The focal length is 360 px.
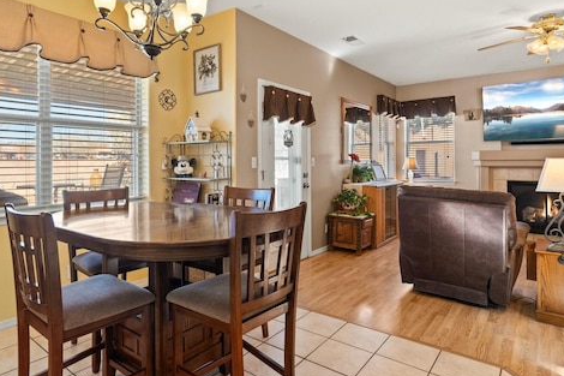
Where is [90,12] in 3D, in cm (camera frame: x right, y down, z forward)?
(-170, -155, 303)

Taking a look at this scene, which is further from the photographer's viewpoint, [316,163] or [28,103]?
[316,163]

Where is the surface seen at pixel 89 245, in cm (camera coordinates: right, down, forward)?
(-84, 25, 154)

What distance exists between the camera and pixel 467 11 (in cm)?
368

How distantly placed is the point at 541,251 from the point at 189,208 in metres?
2.62

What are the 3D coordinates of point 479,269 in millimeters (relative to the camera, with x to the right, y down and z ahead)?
(1578, 646, 3056)

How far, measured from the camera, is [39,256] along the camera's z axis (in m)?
1.37

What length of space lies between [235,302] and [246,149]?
2.43 m

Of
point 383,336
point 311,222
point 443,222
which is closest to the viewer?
point 383,336

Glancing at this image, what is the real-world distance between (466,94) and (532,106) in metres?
1.00

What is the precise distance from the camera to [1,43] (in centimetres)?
243

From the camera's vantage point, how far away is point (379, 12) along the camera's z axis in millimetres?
3668

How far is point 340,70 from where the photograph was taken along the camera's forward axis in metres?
5.26

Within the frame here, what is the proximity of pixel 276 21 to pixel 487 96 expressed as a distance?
4398mm

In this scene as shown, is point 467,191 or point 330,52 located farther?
point 330,52

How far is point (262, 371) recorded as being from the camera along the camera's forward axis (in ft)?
7.20

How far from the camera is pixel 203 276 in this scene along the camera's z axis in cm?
295

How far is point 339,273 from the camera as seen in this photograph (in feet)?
13.3

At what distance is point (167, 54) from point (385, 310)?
3234 mm

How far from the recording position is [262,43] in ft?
12.6

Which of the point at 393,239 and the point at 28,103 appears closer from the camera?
the point at 28,103

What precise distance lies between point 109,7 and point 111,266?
4.79ft

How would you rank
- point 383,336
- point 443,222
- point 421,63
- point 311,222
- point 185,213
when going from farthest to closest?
point 421,63, point 311,222, point 443,222, point 383,336, point 185,213
